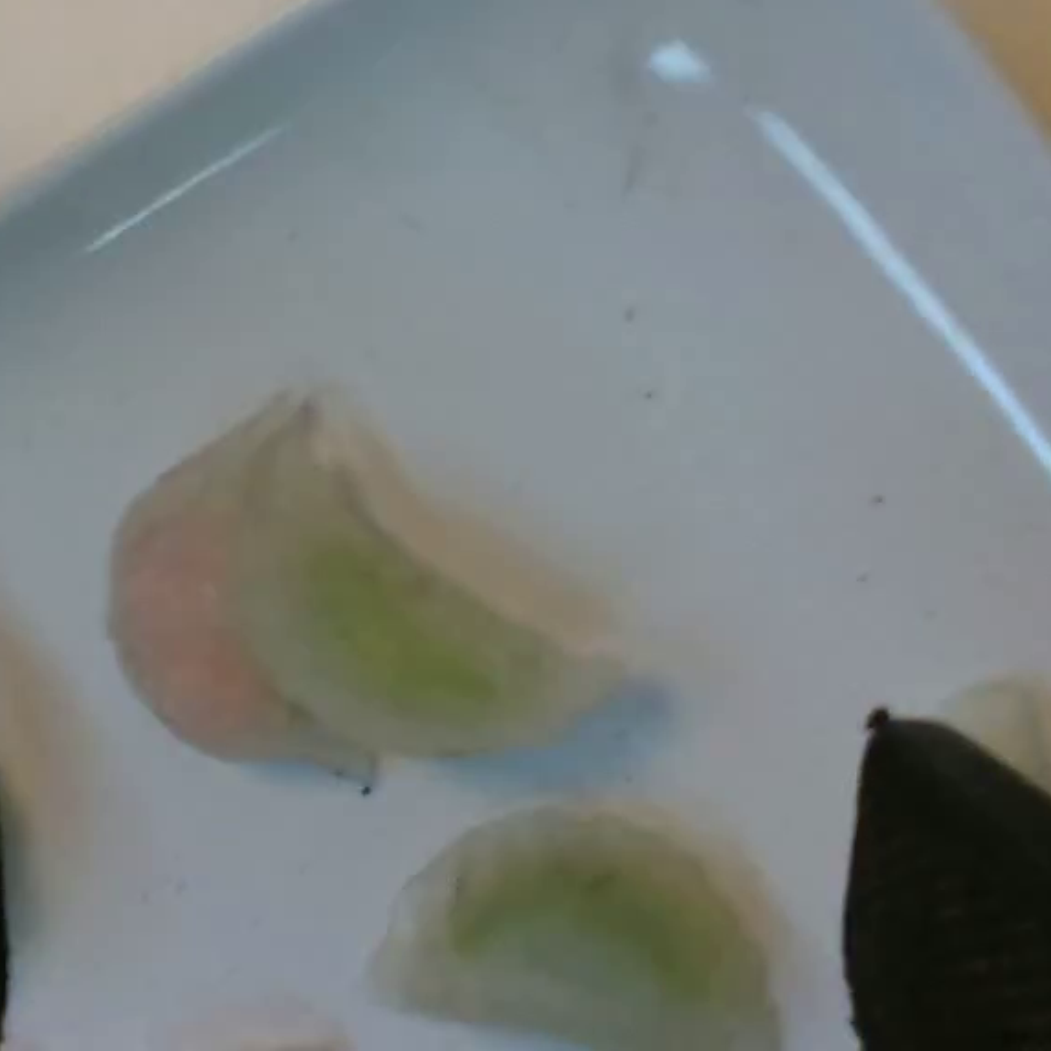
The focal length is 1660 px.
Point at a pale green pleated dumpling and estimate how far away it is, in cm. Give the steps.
Pixel: (569, 938)
Edge pixels: (404, 890), (765, 965)
Apparent size = √((765 - 404)² + (965 - 890)²) = 369 px
Real size ≈ 4.4 cm
Depth = focal length · real size / apparent size = 1660 · 4.4 / 369 = 19.8 cm
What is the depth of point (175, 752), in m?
0.212
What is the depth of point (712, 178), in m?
0.197
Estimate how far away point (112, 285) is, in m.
0.213
